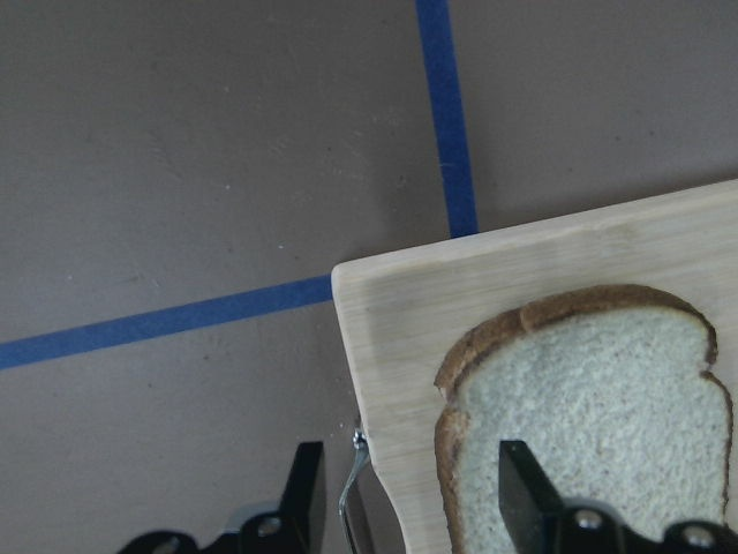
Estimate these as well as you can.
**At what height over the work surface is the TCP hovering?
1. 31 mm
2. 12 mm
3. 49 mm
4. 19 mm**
3

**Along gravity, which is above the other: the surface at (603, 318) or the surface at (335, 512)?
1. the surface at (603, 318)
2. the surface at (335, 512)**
1

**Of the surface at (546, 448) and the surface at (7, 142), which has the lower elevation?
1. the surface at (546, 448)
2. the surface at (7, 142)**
2

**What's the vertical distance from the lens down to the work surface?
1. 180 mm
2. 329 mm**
1

